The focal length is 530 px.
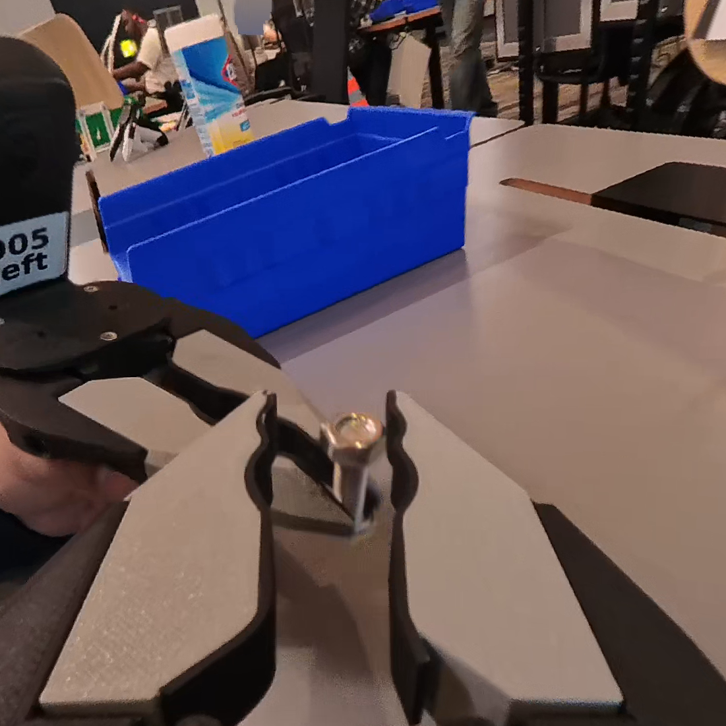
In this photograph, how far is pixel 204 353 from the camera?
0.198 meters

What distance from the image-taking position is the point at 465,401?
313mm

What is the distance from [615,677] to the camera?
0.204 ft

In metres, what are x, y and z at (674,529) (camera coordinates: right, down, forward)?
(0.126, 0.069, 0.215)

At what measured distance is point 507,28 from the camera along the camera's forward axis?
1133 millimetres

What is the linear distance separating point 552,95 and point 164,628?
9.910 feet

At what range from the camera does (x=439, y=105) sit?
4.515 meters

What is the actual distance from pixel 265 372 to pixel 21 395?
80 millimetres

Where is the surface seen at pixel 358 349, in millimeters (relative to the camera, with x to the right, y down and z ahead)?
(-5, -6, 392)

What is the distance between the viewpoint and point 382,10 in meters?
4.524

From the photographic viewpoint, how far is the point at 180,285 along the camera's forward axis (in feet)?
1.254

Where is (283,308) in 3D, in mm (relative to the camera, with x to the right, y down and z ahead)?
(-66, -39, 435)

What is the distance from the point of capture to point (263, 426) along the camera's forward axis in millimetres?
115

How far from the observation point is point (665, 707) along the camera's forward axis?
2.32 inches
